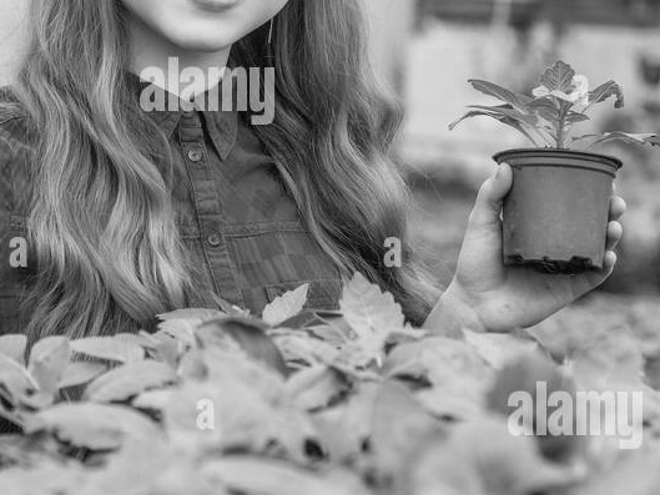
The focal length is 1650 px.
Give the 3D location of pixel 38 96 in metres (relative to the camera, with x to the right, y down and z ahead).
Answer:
(-0.32, -0.17, 1.80)

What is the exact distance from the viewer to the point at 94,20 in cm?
183

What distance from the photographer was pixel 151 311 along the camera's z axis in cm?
163

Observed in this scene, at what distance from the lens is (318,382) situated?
1.04m

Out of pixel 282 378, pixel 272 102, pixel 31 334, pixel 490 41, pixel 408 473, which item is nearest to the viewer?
pixel 408 473

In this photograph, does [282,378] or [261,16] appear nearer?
[282,378]

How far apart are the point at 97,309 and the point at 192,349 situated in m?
0.51

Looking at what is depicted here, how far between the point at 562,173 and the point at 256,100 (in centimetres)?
47

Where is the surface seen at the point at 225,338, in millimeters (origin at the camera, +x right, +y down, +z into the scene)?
(-69, 60, 1091)

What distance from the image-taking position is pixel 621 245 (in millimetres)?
5469

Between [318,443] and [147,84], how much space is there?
97cm

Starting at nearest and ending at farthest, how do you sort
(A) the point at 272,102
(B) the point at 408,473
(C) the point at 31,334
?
(B) the point at 408,473, (C) the point at 31,334, (A) the point at 272,102

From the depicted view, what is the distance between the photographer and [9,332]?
65.8 inches

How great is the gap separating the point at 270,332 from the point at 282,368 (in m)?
0.11

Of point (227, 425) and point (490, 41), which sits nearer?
point (227, 425)

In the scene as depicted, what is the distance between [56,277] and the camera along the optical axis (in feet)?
5.45

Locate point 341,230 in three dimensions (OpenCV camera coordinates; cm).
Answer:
(1, -2, 195)

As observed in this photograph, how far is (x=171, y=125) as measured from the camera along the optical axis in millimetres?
1875

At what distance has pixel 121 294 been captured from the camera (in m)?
1.64

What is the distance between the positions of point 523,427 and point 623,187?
15.8 ft

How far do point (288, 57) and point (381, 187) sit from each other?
208mm

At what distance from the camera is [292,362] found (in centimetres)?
117
